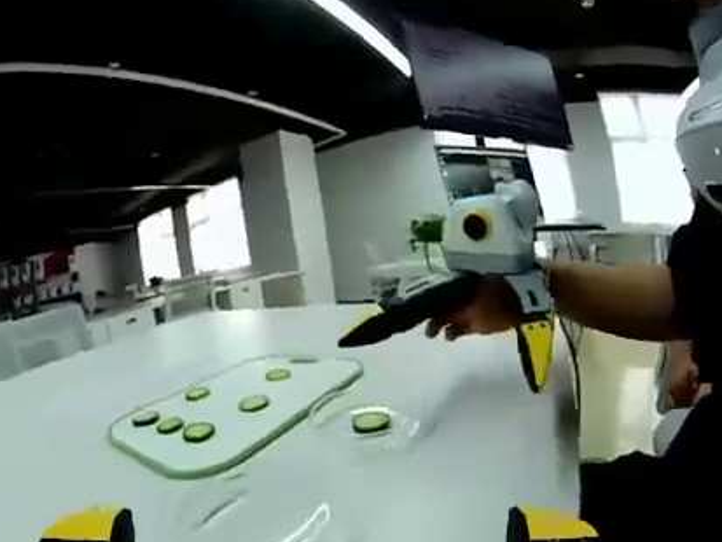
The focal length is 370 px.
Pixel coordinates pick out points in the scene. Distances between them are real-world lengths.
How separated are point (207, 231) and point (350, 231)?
2369mm

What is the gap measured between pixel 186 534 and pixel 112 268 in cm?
622.2

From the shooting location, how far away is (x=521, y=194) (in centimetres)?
30.2

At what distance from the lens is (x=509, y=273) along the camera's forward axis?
30.9 centimetres

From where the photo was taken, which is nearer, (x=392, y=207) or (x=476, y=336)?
(x=476, y=336)

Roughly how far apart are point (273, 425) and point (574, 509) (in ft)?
0.840

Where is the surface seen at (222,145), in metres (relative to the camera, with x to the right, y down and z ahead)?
(-1.840, -1.793, 4.686)

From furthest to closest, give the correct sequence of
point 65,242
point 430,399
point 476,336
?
1. point 65,242
2. point 476,336
3. point 430,399

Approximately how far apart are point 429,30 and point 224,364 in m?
0.994

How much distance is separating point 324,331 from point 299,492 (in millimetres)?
492

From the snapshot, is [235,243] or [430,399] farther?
[235,243]

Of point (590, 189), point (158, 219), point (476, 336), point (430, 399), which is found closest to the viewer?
point (430, 399)

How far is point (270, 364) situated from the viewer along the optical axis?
20.01 inches

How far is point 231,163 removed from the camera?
17.129ft

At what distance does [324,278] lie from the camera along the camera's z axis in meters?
4.870

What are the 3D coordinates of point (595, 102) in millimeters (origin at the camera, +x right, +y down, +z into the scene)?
(3098, -2343, 3791)

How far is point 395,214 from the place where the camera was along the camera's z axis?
508.5cm

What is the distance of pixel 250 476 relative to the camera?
0.233 metres

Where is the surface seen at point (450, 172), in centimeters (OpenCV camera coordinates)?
(25.5, -28.6, 101.3)

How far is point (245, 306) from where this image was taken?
3235 millimetres

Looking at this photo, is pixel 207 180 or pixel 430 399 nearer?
pixel 430 399

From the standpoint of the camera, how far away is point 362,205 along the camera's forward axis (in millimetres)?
5293

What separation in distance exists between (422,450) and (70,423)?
1.414 feet
